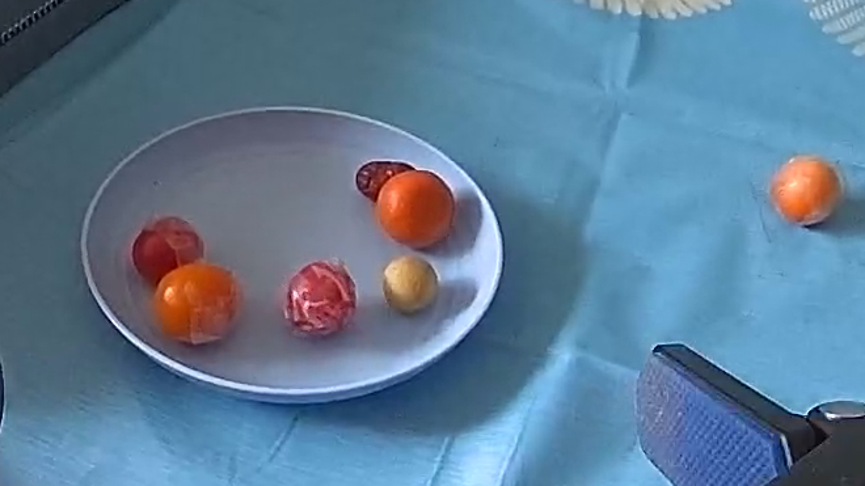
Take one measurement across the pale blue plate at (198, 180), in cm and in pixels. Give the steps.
Real size ≈ 19.7 cm
Edges: (80, 246), (504, 264)
Apparent size = √((504 - 80)² + (264 - 246)²) = 424 px
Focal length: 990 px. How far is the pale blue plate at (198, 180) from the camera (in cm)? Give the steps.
Depth = focal length · real size / apparent size = 990 · 19.7 / 424 = 46.0 cm
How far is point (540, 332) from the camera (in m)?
0.437
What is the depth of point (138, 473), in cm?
37.1
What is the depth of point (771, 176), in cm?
53.2
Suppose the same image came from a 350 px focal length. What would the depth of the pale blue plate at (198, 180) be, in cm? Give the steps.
Depth = focal length · real size / apparent size = 350 · 19.7 / 424 = 16.3 cm
